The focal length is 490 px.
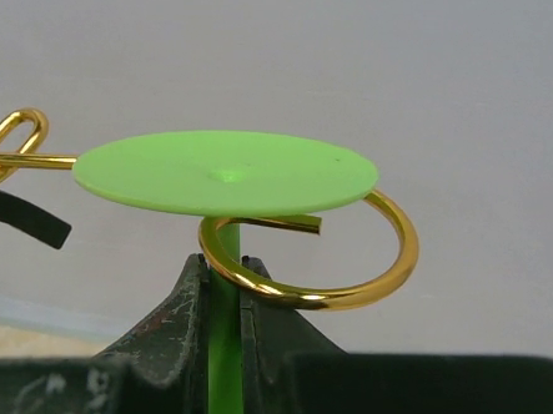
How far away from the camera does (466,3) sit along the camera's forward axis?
273 mm

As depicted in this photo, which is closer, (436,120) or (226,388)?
(226,388)

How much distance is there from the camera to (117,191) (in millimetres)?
102

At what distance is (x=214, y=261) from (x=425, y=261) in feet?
0.908

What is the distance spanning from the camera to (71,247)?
1.399 feet

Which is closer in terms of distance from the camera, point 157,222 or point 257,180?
point 257,180

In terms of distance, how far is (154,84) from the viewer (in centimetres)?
33.1

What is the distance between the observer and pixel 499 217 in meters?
0.335

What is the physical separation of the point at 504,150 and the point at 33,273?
16.26 inches

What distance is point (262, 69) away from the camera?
12.28 inches

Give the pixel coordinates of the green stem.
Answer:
[225, 324]

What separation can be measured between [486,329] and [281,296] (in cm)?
32.6

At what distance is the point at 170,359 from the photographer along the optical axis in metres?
0.076

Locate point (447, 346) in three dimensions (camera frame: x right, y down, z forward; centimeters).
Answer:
(13.6, 11.1, 39.9)

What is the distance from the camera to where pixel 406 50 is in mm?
291

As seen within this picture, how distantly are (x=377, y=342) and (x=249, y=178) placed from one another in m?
0.327

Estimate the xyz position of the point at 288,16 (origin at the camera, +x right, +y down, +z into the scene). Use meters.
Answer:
(0.007, -0.114, 0.293)

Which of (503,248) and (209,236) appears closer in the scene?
(209,236)
